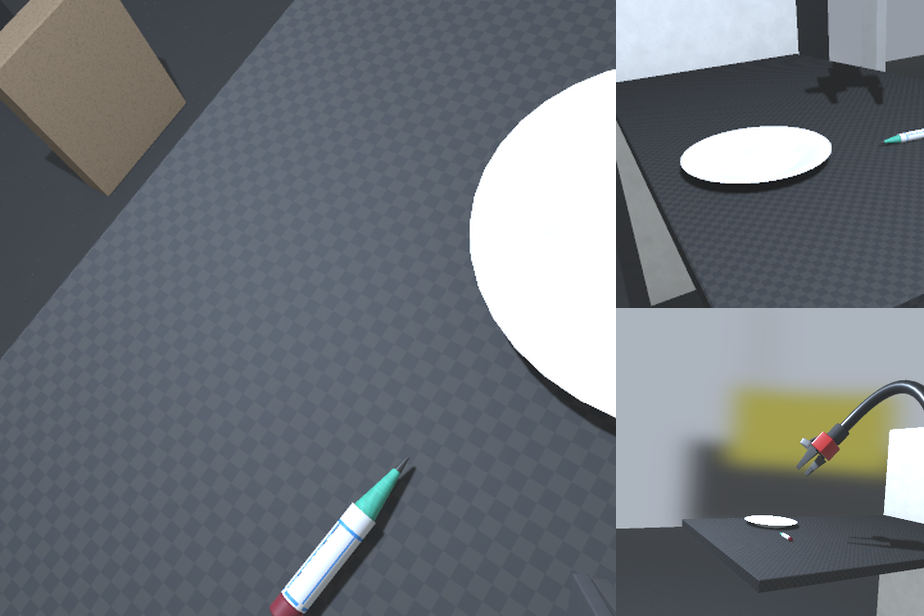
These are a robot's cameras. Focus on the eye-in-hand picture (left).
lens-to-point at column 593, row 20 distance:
41.7 centimeters
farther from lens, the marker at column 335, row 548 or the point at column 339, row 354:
the point at column 339, row 354
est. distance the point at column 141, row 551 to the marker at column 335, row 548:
11.8 centimeters
